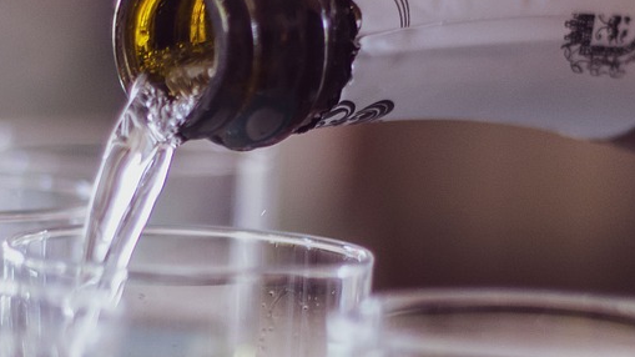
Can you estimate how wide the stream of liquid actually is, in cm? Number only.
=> 1.0
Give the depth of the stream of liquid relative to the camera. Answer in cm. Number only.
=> 36.8
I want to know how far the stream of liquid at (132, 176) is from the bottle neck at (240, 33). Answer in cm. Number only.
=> 2.7
